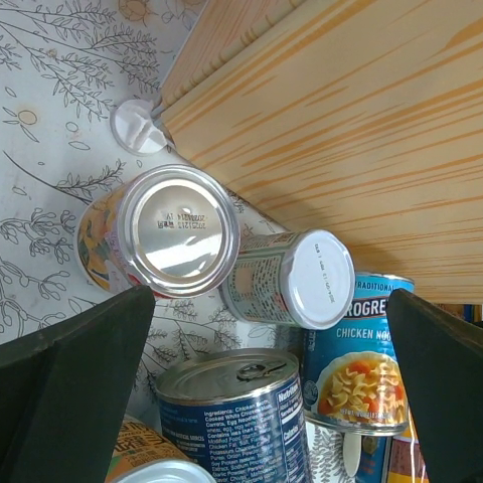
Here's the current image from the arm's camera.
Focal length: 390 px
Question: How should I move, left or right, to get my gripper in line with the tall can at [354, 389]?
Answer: Right.

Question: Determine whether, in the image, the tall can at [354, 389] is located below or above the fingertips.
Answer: Below.

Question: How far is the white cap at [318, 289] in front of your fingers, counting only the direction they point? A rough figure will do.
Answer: 2in.

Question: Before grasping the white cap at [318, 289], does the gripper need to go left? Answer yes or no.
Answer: No.

